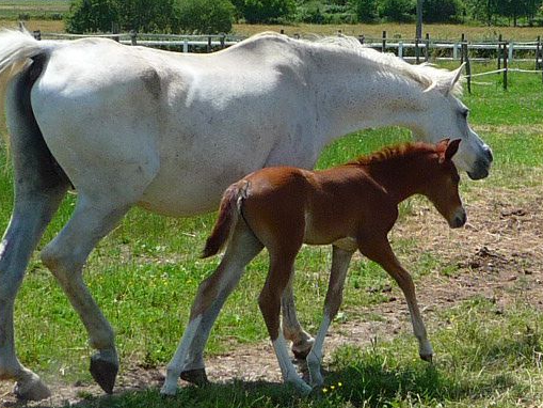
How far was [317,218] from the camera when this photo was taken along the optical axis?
5536 millimetres

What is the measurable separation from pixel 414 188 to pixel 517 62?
1333 inches

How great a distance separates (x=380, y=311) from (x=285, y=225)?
86.7 inches

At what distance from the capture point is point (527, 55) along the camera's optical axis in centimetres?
4156

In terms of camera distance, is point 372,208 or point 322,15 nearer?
point 372,208

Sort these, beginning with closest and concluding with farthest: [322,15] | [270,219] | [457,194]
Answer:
[270,219], [457,194], [322,15]

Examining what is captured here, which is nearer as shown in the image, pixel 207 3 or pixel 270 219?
pixel 270 219

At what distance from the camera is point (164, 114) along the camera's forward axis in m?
5.65

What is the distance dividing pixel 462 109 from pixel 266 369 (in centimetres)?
265

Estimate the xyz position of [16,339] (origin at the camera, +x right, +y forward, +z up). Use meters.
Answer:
(-1.63, 6.18, -0.86)

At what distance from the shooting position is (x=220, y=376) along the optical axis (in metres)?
5.90

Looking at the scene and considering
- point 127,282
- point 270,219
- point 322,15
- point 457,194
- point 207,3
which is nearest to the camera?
point 270,219

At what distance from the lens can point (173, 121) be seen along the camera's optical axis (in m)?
5.69

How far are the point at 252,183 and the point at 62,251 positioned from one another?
3.69 ft

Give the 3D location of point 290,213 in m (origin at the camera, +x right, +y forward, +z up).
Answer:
(0.11, 5.36, -0.05)

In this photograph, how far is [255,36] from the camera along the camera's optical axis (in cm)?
661

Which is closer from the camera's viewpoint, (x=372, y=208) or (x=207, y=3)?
(x=372, y=208)

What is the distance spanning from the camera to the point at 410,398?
17.0 feet

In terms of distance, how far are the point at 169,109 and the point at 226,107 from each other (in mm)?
428

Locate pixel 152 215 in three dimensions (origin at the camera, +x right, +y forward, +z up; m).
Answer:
(-1.16, 9.49, -0.11)

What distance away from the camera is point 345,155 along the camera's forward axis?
39.0 feet

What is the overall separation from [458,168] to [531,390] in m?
2.51

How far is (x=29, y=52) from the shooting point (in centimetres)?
549
